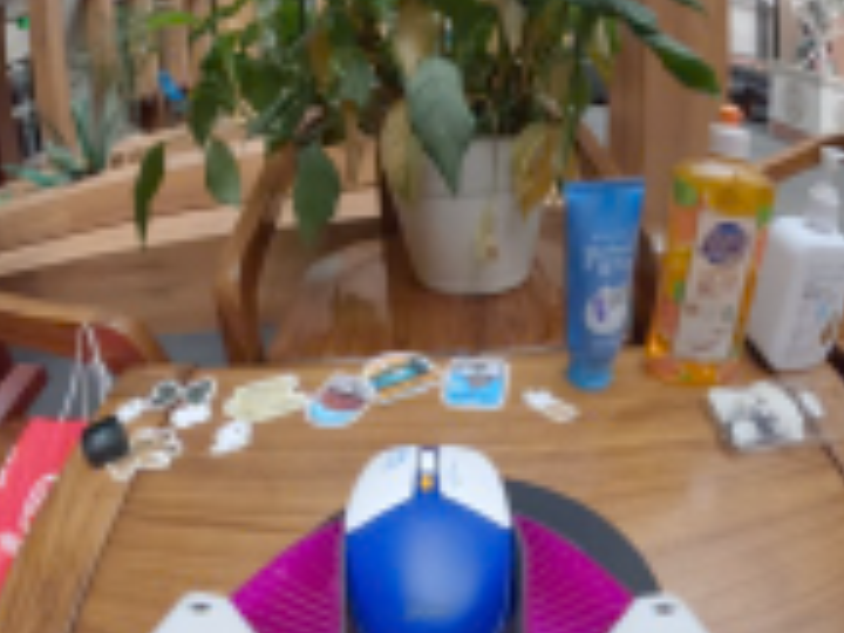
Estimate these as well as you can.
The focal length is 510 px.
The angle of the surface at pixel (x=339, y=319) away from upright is 88 deg.
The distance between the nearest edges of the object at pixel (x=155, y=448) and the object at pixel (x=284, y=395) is 1.7 inches.
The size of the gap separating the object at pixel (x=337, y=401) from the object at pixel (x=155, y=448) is 4.0 inches.
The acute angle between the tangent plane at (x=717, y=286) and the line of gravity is 0 deg.
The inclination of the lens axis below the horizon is 30 deg.
